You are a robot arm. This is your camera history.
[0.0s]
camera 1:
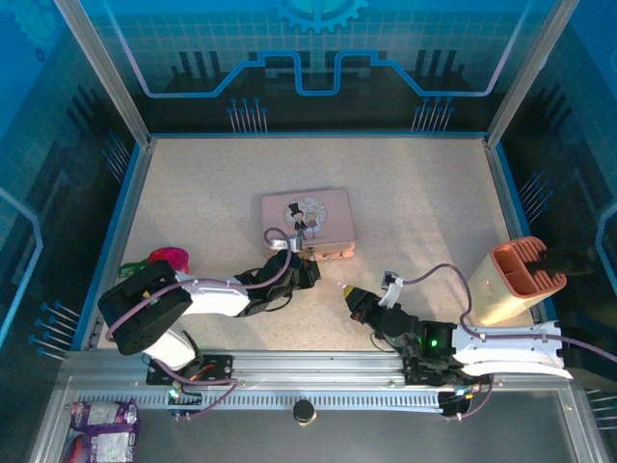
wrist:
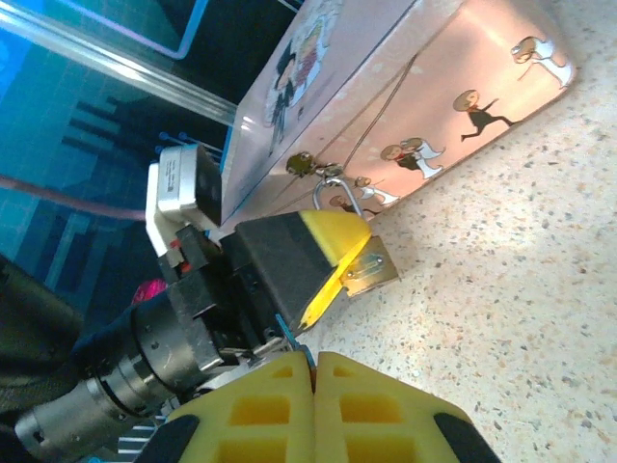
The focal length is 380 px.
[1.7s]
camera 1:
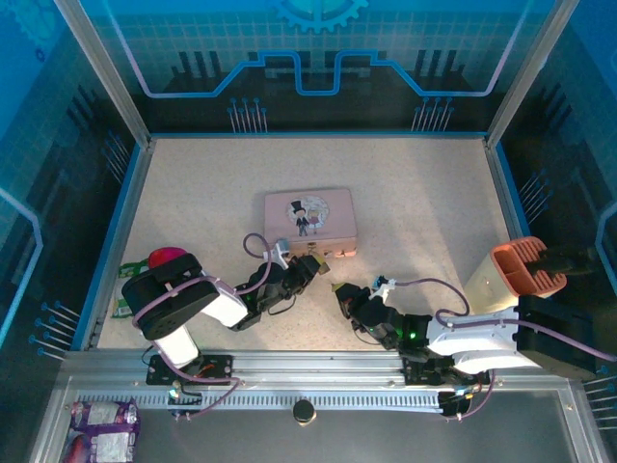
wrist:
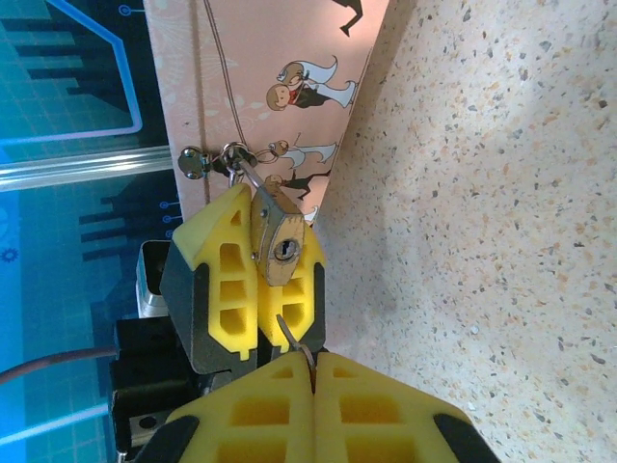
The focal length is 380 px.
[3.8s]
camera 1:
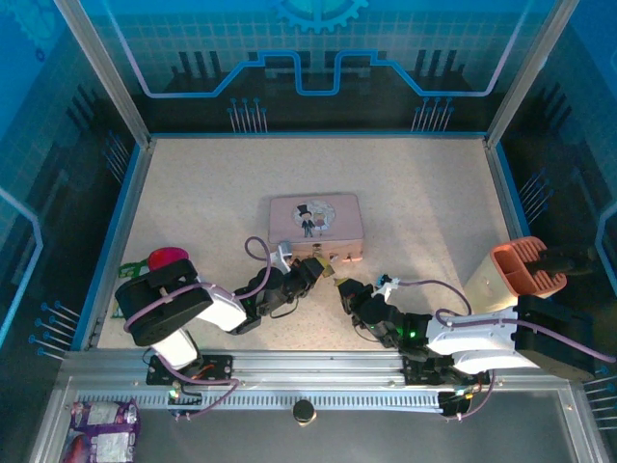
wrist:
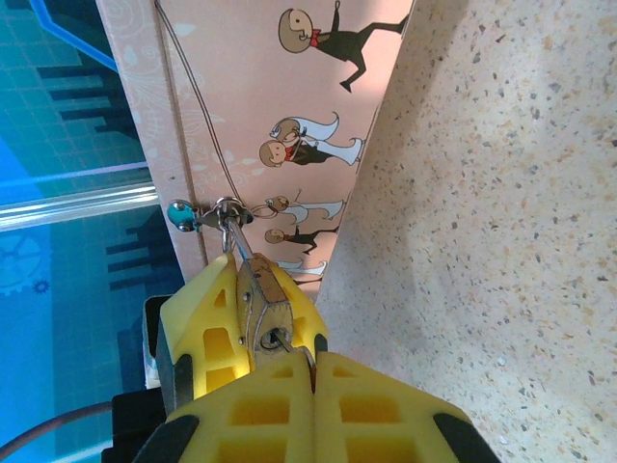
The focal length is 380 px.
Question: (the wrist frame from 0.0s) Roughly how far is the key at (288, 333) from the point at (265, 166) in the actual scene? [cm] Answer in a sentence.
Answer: distance from the key at (288, 333) to the point at (265, 166) is roughly 11.2cm

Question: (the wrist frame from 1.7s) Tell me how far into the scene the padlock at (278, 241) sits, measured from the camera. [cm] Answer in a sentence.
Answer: The distance from the camera to the padlock at (278, 241) is 12.9cm.

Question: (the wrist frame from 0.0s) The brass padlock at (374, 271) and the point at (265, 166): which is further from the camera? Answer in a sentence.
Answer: Comparing the point at (265, 166) and the brass padlock at (374, 271), the more distant object is the point at (265, 166).

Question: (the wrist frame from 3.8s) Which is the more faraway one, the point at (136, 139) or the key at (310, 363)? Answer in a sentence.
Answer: Between the point at (136, 139) and the key at (310, 363), the more distant from the lens is the point at (136, 139).

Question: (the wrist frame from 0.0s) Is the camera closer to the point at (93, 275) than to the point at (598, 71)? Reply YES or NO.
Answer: NO

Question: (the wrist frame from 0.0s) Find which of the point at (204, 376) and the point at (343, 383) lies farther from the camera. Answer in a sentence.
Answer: As for the point at (204, 376) and the point at (343, 383), the farther away is the point at (204, 376).

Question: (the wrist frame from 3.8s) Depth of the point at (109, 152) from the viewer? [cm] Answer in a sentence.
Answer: In camera coordinates, the point at (109, 152) has a depth of 77.0cm.

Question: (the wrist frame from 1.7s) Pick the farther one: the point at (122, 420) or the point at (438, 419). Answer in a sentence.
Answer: As for the point at (122, 420) and the point at (438, 419), the farther away is the point at (122, 420).

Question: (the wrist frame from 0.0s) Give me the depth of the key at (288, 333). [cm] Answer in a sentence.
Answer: The camera is separated from the key at (288, 333) by 17.9cm.

